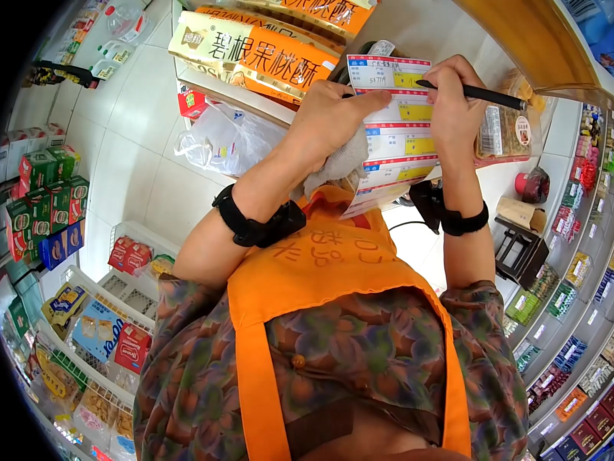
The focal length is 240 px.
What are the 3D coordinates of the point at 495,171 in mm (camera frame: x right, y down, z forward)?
(1330, -445, 1254)

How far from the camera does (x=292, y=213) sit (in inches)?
10.83

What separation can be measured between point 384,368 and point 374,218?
12.30 inches

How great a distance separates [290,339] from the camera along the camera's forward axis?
0.16 m

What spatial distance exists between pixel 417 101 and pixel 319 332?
254 millimetres

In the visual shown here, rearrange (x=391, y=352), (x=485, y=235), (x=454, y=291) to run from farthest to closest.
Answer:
(x=454, y=291), (x=485, y=235), (x=391, y=352)

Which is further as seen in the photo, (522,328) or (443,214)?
(522,328)

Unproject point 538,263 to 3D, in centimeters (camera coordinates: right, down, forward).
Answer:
(150.3, 21.2, 98.0)

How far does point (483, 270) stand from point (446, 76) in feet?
0.77

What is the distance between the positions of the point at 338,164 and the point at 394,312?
147 mm

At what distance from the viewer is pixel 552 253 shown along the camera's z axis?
95.0 centimetres

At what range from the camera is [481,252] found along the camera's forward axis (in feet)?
0.76

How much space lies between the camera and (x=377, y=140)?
0.22 m

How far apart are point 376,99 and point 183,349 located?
286 mm

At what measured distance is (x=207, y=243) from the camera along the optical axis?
23.1 cm

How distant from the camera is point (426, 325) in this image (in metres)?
0.18

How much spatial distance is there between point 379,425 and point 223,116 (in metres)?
0.56

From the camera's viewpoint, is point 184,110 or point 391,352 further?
point 184,110

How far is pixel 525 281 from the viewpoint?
1053 mm

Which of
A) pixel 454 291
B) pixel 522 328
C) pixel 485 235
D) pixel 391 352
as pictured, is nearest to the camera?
pixel 391 352

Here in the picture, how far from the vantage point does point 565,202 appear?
0.94 m

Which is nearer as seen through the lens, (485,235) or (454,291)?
(485,235)

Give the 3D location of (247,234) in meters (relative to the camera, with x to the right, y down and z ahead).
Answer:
(-0.062, 0.004, 0.237)
